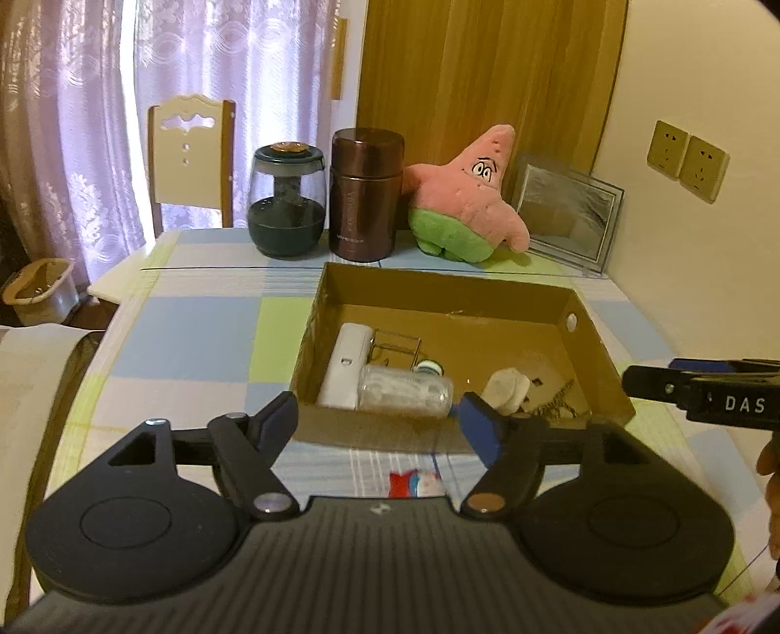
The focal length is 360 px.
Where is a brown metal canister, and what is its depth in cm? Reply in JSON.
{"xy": [366, 193], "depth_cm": 50.2}
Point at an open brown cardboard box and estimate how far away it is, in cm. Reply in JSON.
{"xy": [441, 283], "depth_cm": 44.9}
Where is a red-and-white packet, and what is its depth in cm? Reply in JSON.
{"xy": [415, 481], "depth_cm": 25.4}
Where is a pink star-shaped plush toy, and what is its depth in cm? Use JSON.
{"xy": [468, 200], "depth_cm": 51.2}
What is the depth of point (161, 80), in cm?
98.0
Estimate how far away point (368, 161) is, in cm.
47.6
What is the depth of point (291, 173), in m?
0.469
